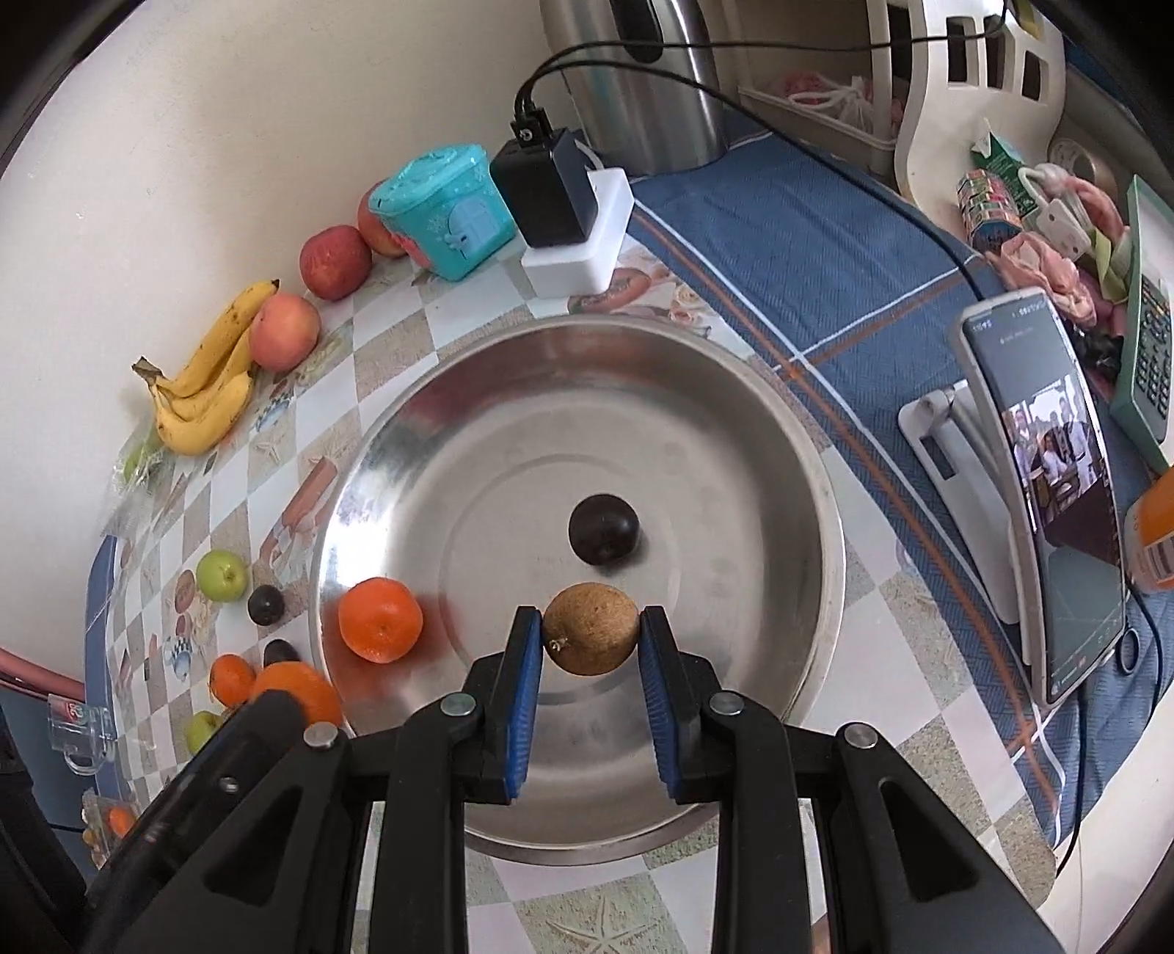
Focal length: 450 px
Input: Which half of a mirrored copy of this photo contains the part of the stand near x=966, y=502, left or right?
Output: left
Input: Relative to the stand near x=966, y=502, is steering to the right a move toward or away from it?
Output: toward
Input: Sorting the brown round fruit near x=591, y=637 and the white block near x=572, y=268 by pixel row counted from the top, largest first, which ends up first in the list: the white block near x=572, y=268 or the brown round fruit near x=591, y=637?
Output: the brown round fruit
